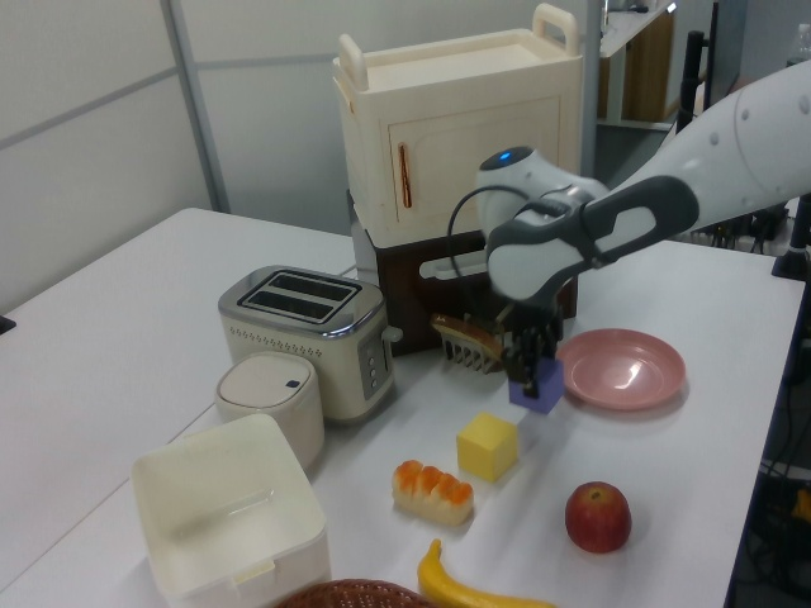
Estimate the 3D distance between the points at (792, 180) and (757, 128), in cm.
5.3
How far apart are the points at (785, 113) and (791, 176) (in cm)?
5.4
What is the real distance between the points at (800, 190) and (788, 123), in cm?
6.7
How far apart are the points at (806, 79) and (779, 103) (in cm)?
2.6
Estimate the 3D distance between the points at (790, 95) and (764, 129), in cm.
3.2
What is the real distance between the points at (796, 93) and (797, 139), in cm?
3.8
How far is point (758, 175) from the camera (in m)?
0.662
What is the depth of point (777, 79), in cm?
64.8
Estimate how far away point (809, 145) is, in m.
0.622
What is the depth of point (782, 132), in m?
0.631
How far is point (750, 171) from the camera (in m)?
0.664
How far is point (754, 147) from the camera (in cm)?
65.2
